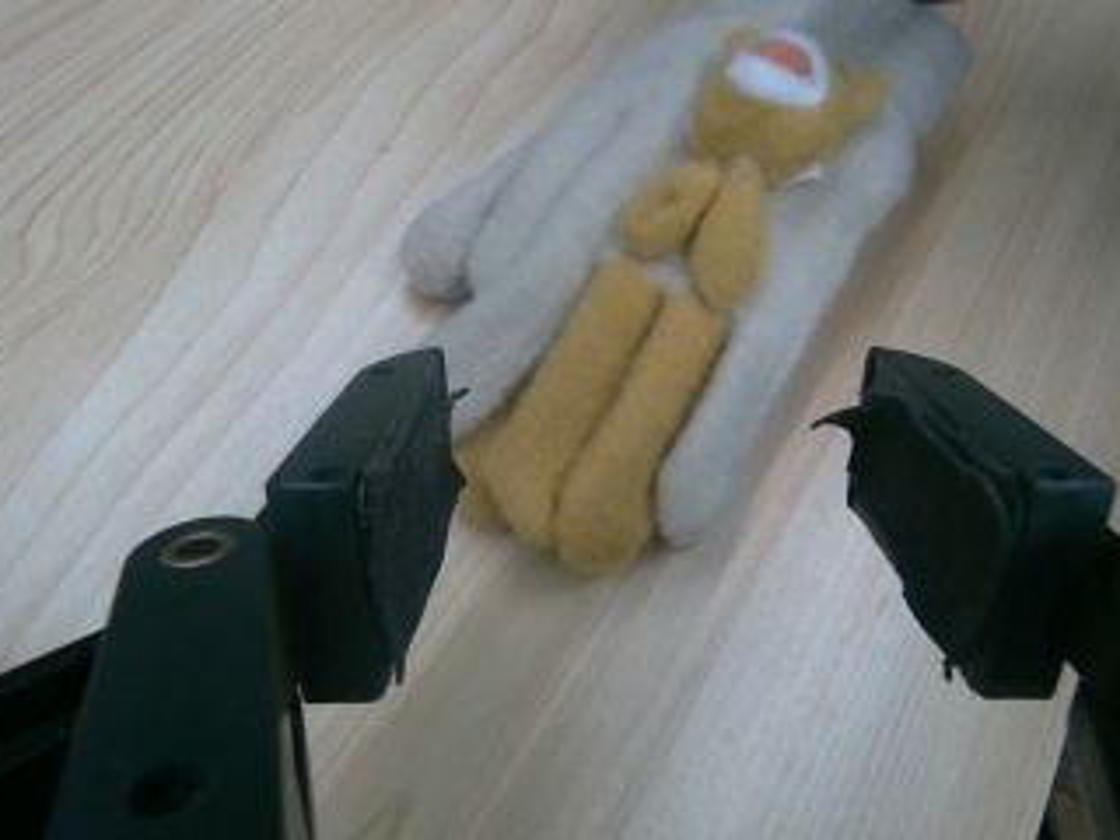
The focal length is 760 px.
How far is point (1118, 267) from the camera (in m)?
0.251
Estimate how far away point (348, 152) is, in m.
0.218
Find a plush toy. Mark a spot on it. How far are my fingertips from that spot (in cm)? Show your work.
Where the fingertips would meet: at (673, 433), depth ≈ 11.2 cm
Plush toy: at (712, 257), depth ≈ 17.3 cm
Forward = object depth - fingertip depth = 17.3 - 11.2 = 6.1 cm
Right of the fingertips ≈ 1.4 cm
Down from the fingertips ≈ -3.9 cm
Distance = sqrt(forward^2 + right^2 + down^2) = sqrt(6.1^2 + 1.4^2 + (-3.9)^2) = 7.4 cm
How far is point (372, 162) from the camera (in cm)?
21.8
